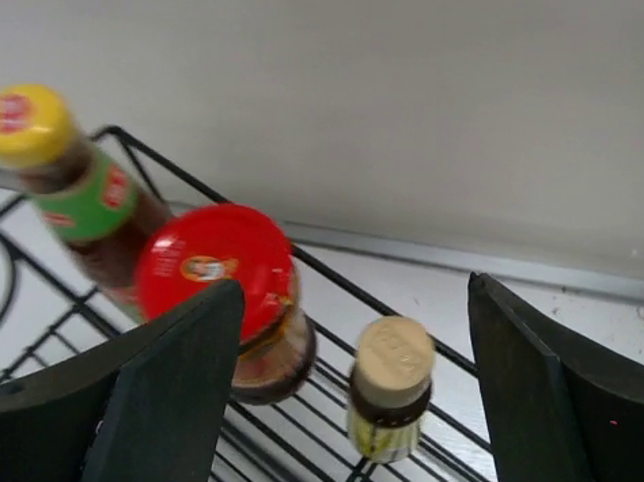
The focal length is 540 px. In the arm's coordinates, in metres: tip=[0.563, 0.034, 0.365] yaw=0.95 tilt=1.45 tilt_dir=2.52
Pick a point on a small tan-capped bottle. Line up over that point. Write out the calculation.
Small tan-capped bottle: at (390, 376)
Going straight down, the gripper lands at: (358, 349)
Offset right in the image ≈ 0.011 m
Offset up in the image ≈ -0.010 m
Image right, in the arm's axes = (cos(yaw), sin(yaw)) = (cos(0.95), sin(0.95)) = (0.582, 0.813)
Image up, in the arm's axes = (-sin(yaw), cos(yaw)) = (-0.813, 0.582)
Move = offset right × image right + offset up × image up = 0.011 × (0.582, 0.813) + (-0.010) × (-0.813, 0.582) = (0.015, 0.003) m
Target = tip + move = (0.563, 0.034) + (0.015, 0.003) = (0.578, 0.037) m
Length of the move = √(0.015² + 0.003²) = 0.015 m
Lined up before the move (within 0.02 m)? 0.015 < 0.02, so yes
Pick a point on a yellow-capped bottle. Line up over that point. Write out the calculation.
Yellow-capped bottle: at (94, 207)
Going straight down, the gripper lands at: (358, 349)
Offset right in the image ≈ -0.114 m
Offset up in the image ≈ 0.063 m
Image right, in the arm's axes = (cos(yaw), sin(yaw)) = (cos(0.95), sin(0.95)) = (0.582, 0.813)
Image up, in the arm's axes = (-sin(yaw), cos(yaw)) = (-0.813, 0.582)
Move = offset right × image right + offset up × image up = -0.114 × (0.582, 0.813) + 0.063 × (-0.813, 0.582) = (-0.118, -0.056) m
Target = tip + move = (0.563, 0.034) + (-0.118, -0.056) = (0.445, -0.022) m
Length of the move = √((-0.118)² + (-0.056)²) = 0.131 m
Lined up before the move (within 0.02 m)? 0.131 ≥ 0.02, so no
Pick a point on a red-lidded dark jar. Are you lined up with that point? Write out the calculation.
Red-lidded dark jar: at (218, 242)
Going straight down, the gripper lands at: (358, 349)
Offset right in the image ≈ -0.062 m
Offset up in the image ≈ 0.052 m
Image right, in the arm's axes = (cos(yaw), sin(yaw)) = (cos(0.95), sin(0.95)) = (0.582, 0.813)
Image up, in the arm's axes = (-sin(yaw), cos(yaw)) = (-0.813, 0.582)
Move = offset right × image right + offset up × image up = -0.062 × (0.582, 0.813) + 0.052 × (-0.813, 0.582) = (-0.078, -0.020) m
Target = tip + move = (0.563, 0.034) + (-0.078, -0.020) = (0.485, 0.014) m
Length of the move = √((-0.078)² + (-0.020)²) = 0.081 m
Lined up (within 0.02 m)? 0.081 ≥ 0.02, so no
